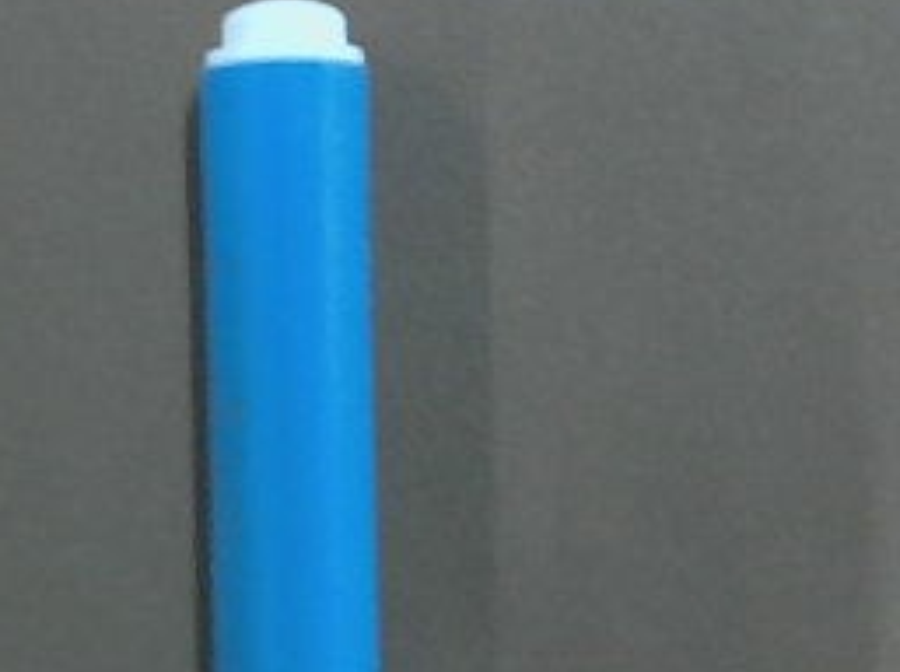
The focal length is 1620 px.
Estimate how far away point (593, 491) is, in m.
0.16
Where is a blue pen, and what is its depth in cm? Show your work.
Pixel: (292, 526)
Edge pixels: (203, 508), (374, 504)
Apparent size = sqrt((374 - 203)^2 + (508 - 504)^2) = 171 px
Actual size ≈ 1.6 cm
Distance = focal length * actual size / apparent size = 1620 * 1.6 / 171 = 15.2 cm
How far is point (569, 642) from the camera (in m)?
0.16
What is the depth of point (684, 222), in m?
0.16
